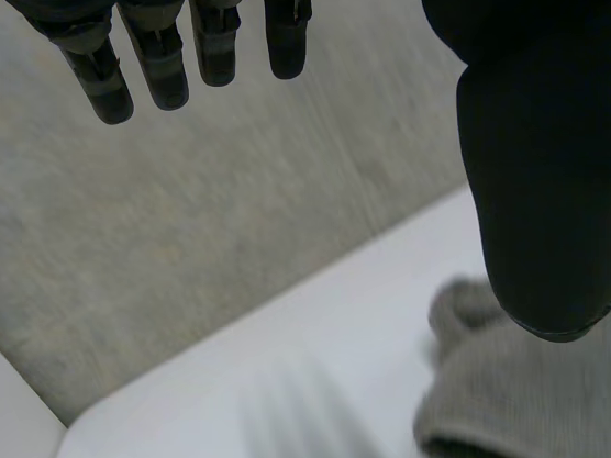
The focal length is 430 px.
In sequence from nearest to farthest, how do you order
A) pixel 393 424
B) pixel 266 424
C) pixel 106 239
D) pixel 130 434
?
pixel 393 424 → pixel 266 424 → pixel 130 434 → pixel 106 239

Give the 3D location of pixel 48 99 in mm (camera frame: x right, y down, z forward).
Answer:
(-330, -167, 556)

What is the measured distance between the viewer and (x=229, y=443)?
420 millimetres

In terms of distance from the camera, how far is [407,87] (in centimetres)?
68.1

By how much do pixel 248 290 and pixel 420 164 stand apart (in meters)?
0.35

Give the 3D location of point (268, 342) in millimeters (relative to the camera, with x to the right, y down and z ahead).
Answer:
(-49, 150, 567)

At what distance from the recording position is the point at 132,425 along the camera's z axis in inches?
21.05

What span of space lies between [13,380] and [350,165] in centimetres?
56.8

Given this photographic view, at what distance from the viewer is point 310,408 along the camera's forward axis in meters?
0.41

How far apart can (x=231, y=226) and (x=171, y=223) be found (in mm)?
86

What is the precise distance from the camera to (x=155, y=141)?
1.966 feet

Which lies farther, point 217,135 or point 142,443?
point 217,135

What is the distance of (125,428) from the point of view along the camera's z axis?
53.4cm

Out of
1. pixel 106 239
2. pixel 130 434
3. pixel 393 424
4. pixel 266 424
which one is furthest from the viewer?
pixel 106 239

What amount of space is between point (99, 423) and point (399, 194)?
560 mm

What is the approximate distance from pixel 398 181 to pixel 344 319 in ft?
0.90

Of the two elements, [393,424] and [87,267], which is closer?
[393,424]

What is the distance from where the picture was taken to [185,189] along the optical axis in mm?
622

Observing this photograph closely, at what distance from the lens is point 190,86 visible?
0.60 metres

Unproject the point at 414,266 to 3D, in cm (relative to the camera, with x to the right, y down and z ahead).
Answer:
(14.6, 5.0, 57.6)

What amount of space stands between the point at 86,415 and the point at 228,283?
0.926 ft

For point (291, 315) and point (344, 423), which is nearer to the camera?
point (344, 423)

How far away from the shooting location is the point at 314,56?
0.64 m
